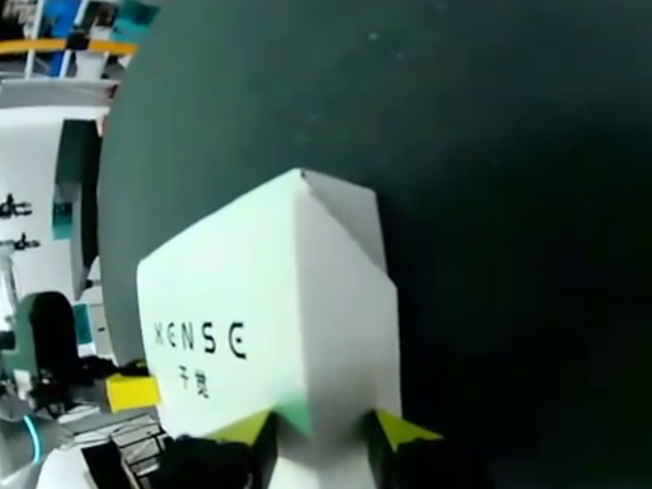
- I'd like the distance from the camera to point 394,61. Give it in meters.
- Looks like 0.122 meters.
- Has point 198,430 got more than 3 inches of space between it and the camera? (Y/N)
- Y.
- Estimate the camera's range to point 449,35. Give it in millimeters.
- Its depth is about 104 millimeters.
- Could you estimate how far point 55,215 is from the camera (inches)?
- Point 55,215 sits about 61.4 inches away.
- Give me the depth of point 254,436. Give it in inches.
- The camera is 3.0 inches from point 254,436.
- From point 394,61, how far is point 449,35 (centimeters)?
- Straight line: 2.8 centimeters.
